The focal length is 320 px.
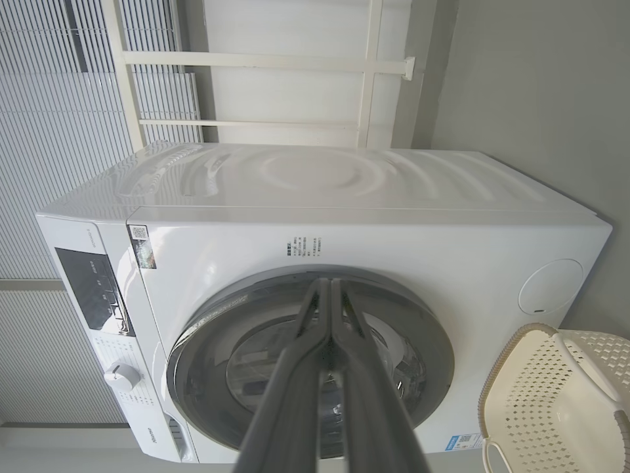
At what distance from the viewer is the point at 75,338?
1.848 meters

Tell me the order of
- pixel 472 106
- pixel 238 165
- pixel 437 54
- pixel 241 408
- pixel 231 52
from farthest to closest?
pixel 231 52 → pixel 437 54 → pixel 472 106 → pixel 238 165 → pixel 241 408

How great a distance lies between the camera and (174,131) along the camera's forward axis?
1.370 metres

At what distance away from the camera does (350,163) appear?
0.719m

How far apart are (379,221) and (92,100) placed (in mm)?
1446

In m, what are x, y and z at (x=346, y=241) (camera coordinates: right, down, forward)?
(0.043, 0.007, 0.447)

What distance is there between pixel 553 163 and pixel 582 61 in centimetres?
17.6

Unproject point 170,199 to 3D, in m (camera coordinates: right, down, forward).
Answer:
(-0.216, -0.055, 0.484)

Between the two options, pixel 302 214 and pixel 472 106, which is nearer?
pixel 302 214

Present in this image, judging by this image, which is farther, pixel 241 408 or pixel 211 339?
pixel 241 408

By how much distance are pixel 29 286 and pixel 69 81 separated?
1108mm

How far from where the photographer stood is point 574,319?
1.769 feet

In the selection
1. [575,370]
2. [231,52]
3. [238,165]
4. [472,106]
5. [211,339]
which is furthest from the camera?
[231,52]

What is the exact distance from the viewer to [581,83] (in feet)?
1.835

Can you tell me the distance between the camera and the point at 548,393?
21.99 inches

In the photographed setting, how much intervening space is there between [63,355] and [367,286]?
2.257 metres

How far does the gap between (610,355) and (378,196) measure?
389 mm

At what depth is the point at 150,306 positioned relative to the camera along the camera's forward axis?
0.477 meters

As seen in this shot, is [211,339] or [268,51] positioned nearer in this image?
[211,339]

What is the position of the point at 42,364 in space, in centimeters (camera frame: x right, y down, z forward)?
(-168.2, 78.3, 189.4)

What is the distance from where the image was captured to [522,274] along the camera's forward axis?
1.605 ft

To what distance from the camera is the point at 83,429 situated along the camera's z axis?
2.116 meters

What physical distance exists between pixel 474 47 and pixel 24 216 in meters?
2.005
